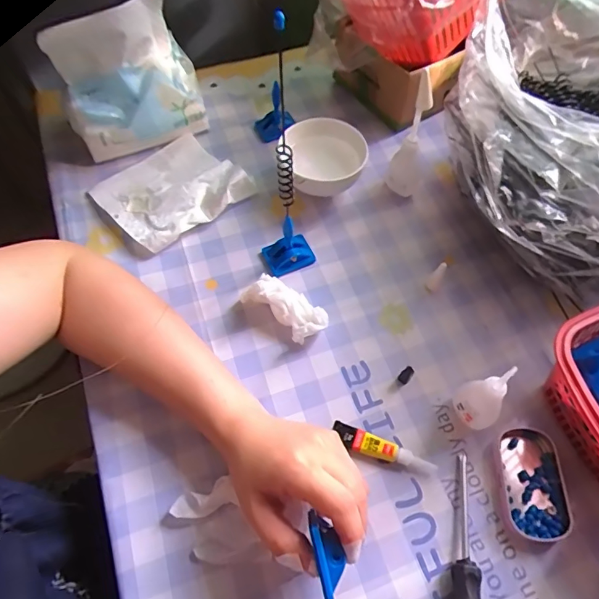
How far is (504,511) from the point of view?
1.071 feet

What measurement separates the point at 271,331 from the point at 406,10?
335mm

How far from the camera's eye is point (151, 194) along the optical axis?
1.557 feet

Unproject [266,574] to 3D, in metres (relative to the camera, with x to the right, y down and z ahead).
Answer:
(-0.023, 0.191, 0.310)

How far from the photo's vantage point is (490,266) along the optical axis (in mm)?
444

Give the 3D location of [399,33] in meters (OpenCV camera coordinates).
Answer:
(0.101, -0.269, 0.459)

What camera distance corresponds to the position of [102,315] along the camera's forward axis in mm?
364

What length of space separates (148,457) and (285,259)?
206mm

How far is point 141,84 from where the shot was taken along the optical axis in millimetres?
490

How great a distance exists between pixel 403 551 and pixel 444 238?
28.5 cm

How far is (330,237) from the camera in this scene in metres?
0.458

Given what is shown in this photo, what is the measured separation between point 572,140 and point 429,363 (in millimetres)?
201

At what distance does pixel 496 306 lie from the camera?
0.422 meters

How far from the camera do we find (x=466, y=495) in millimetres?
334

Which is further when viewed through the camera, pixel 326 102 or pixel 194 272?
pixel 326 102

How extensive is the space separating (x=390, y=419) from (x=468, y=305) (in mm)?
137

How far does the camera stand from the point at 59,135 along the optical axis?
1.695ft

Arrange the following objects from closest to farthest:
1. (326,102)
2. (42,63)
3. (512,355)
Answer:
1. (512,355)
2. (42,63)
3. (326,102)

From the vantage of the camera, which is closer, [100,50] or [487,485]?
[487,485]

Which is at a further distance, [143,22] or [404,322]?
[143,22]

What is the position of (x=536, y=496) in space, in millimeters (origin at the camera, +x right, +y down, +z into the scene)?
(180, 150, 331)

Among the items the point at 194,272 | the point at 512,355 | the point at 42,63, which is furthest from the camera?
the point at 42,63

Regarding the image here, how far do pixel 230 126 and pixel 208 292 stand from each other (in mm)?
234
